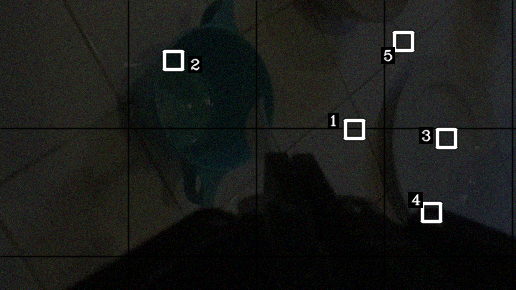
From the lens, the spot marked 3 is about 0.602 m away.
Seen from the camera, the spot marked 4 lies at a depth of 0.129 m.
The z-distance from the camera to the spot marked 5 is 0.575 m.
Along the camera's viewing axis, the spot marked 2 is 0.358 m out.
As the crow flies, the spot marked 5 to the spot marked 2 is 0.316 m.
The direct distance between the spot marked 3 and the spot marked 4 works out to 0.505 m.
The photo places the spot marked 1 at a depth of 0.514 m.
